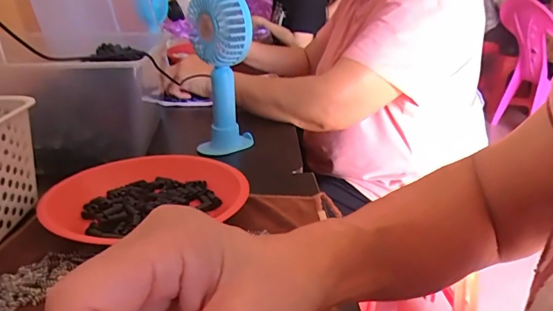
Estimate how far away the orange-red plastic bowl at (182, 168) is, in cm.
44.8
